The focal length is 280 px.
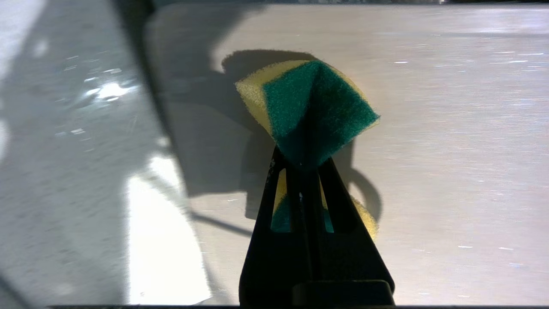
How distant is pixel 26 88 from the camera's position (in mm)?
185

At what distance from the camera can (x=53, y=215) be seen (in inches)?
8.70

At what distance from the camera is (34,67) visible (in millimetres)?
183

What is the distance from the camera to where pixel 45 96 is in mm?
190

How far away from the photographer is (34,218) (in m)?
0.217

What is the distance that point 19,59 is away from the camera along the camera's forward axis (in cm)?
17.9

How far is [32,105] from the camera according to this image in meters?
0.190

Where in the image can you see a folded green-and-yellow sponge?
(309, 107)

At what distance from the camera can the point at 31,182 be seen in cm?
20.7

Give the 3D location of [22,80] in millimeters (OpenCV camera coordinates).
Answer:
(-164, -52, 183)
